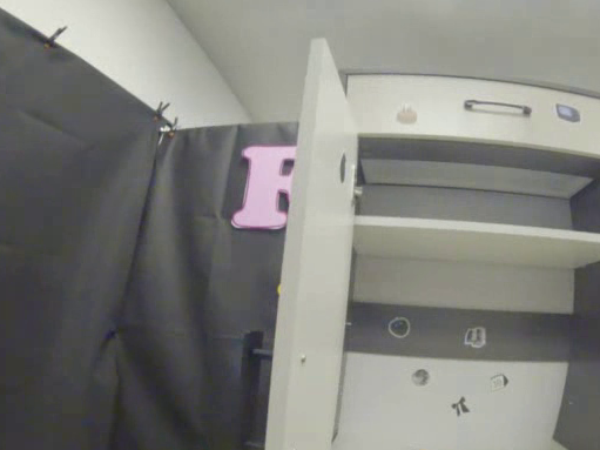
<question>How far does point <584, 309> lie from the point of view of this shot in metres? Tell me briefly.</question>
<answer>About 0.51 m from the camera.</answer>
<question>the depth at point <201, 79> in metres? Tell me briefly.</question>
<answer>Estimated at 1.98 m.</answer>
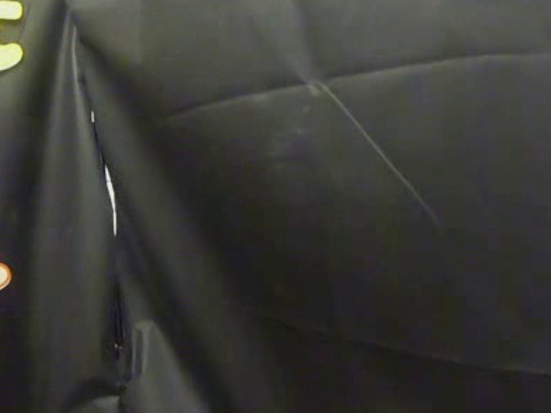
<question>How far does point <48, 377> lie from the point of view of this shot in metres? Tell me briefly.</question>
<answer>About 0.82 m from the camera.</answer>
<question>the depth at point <471, 156> in metres? Tell me briefly.</question>
<answer>Estimated at 0.47 m.</answer>
